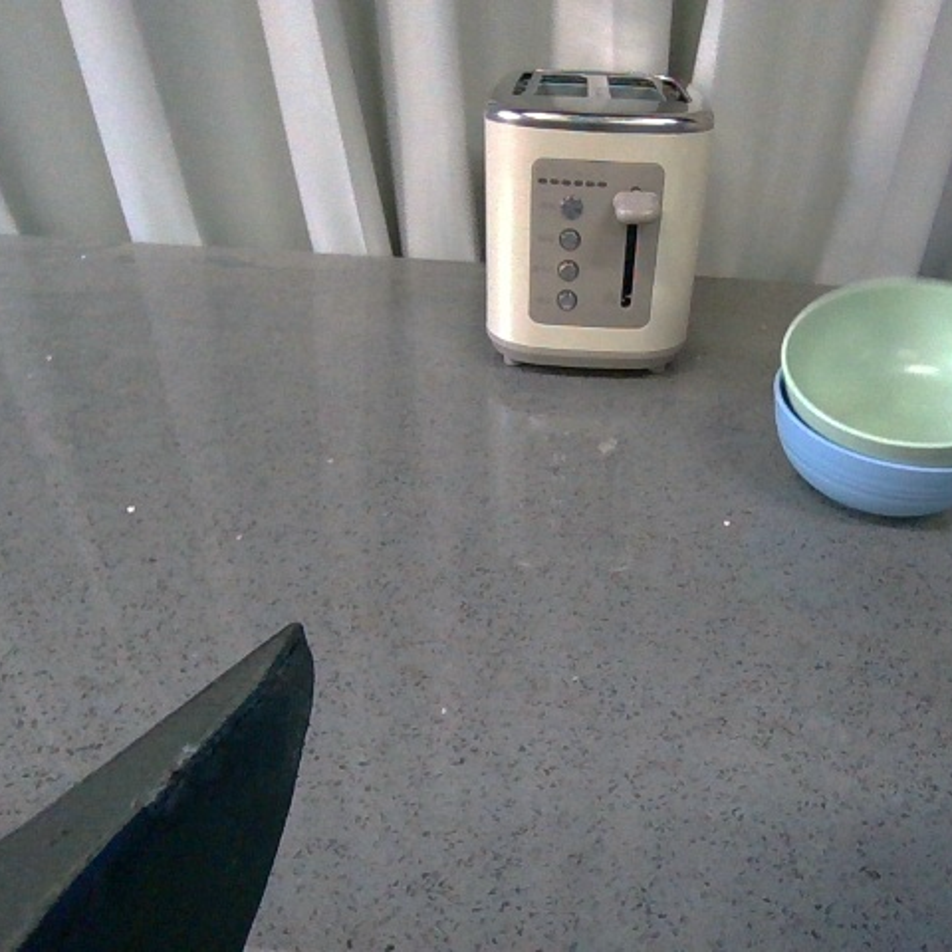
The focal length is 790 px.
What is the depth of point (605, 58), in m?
0.68
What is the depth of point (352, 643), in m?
0.35
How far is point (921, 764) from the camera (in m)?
0.31
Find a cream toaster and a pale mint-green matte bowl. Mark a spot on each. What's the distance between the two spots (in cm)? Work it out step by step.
Cream toaster: pixel (597, 219), depth ≈ 51.5 cm
Pale mint-green matte bowl: pixel (915, 371), depth ≈ 49.3 cm
Difference in the image plane ≈ 22.2 cm
Depth difference = 51.5 - 49.3 = 2.2 cm
Distance = √(difference in the image plane² + depth difference²) = √(22.2² + 2.2²) = 22.3 cm
